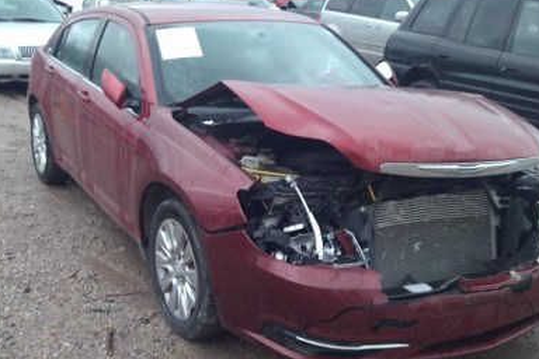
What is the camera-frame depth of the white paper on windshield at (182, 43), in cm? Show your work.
Opposite edges: (158, 44), (200, 44)
True span across the view ≈ 27.1 cm
Span in pixels = 200 − 158 = 42 px
Focal length ≈ 640 px
Depth = focal length × true span ÷ span in pixels = 640 × 27.1 ÷ 42 = 413.0 cm
